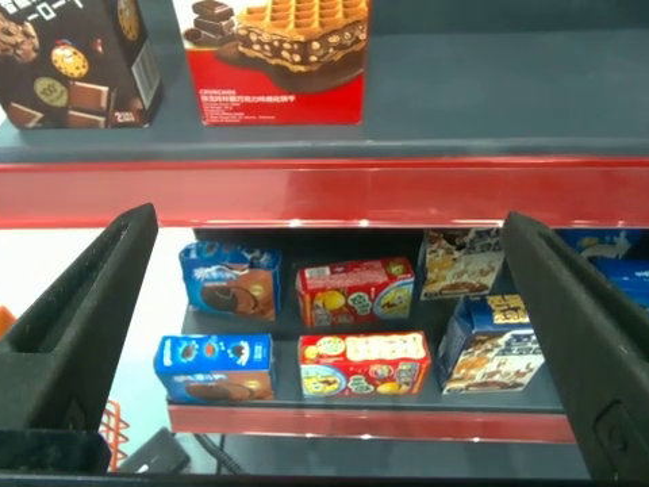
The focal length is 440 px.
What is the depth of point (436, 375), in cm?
56.0
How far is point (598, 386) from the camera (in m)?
0.09
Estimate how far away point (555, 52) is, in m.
0.31
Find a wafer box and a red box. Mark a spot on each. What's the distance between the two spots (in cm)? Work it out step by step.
Wafer box: at (273, 49), depth ~ 23.0 cm
Red box: at (376, 363), depth ~ 50.1 cm
Difference in the image plane ~ 25.6 cm
Depth difference = 50.1 - 23.0 = 27.1 cm
Straight-line distance = sqrt(difference in the image plane**2 + depth difference**2) = sqrt(25.6**2 + 27.1**2) = 37.3 cm
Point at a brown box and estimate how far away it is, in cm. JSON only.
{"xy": [60, 52], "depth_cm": 23.4}
